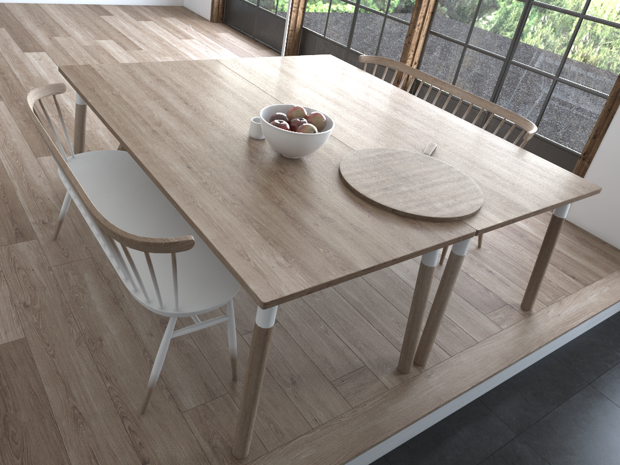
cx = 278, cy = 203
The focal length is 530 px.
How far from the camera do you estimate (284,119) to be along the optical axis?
222cm

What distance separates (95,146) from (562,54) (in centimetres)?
332

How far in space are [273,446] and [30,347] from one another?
105 centimetres

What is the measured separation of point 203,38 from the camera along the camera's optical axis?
6.60 meters

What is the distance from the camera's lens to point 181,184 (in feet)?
6.36

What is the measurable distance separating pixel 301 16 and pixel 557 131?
3.17 meters

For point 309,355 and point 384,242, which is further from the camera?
point 309,355

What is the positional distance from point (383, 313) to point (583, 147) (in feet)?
7.12

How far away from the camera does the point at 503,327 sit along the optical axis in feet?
8.78

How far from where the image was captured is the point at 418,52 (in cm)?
472

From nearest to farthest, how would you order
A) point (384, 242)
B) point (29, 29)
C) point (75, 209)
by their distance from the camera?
point (384, 242)
point (75, 209)
point (29, 29)

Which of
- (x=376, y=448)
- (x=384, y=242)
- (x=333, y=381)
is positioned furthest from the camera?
(x=333, y=381)

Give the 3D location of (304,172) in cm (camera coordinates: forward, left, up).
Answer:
(216, -10, 13)

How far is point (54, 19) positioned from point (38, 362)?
214 inches

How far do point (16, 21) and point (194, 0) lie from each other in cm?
256

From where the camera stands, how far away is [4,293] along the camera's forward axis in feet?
7.83

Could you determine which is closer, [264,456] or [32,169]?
[264,456]

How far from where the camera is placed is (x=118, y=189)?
2409 millimetres

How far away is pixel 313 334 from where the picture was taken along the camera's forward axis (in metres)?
2.44

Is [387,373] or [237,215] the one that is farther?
[387,373]

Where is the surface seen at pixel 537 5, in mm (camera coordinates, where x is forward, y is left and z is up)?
(3824, -1846, 1420)

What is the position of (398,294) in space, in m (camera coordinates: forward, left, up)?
(2.79, -0.62, -0.47)

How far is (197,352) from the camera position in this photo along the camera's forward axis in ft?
7.40
